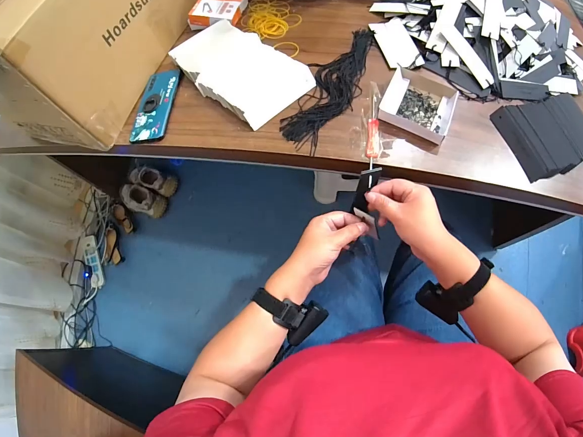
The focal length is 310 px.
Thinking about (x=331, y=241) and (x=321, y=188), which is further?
(x=321, y=188)

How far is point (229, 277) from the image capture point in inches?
45.97

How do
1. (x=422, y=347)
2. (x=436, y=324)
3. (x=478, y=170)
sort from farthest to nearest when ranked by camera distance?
(x=436, y=324), (x=478, y=170), (x=422, y=347)

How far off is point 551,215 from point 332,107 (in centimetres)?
111.7

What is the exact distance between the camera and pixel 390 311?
0.590 metres

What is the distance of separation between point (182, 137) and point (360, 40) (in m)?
0.353

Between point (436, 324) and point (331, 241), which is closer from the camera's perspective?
point (331, 241)

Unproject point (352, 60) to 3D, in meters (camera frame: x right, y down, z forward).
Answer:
(0.100, -0.265, 0.465)

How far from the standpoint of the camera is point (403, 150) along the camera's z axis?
0.413 m

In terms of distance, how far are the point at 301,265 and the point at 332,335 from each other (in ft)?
0.589

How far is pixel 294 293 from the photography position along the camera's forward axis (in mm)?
398

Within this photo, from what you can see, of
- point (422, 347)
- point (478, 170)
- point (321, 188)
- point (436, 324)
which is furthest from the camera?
point (321, 188)

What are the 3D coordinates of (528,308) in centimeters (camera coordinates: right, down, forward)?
(29.3, 11.1, 28.8)

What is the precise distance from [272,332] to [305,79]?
1.240 ft

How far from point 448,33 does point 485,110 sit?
0.501 feet

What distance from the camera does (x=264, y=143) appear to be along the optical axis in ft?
1.466

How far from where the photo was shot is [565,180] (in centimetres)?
36.6

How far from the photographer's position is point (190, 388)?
0.335 m

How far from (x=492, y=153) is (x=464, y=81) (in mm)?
138

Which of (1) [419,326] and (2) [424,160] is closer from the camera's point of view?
(2) [424,160]

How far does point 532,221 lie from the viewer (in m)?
1.006

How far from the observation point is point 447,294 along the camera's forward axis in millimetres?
356

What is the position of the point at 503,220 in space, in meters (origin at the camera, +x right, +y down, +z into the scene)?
(0.880, 0.006, 1.069)
